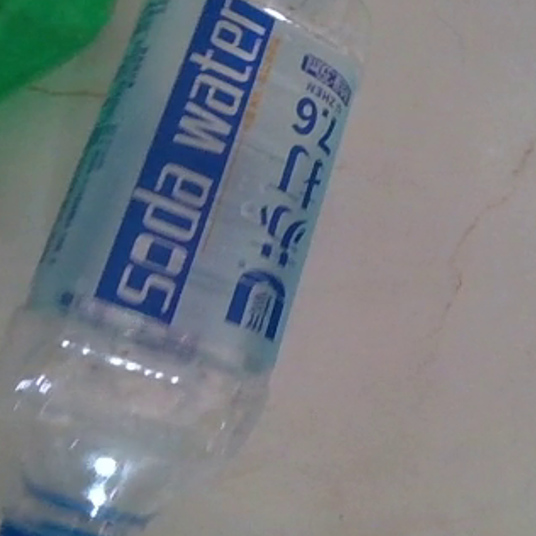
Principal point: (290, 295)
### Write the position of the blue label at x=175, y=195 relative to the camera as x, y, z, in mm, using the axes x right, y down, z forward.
[-23, -20, 136]

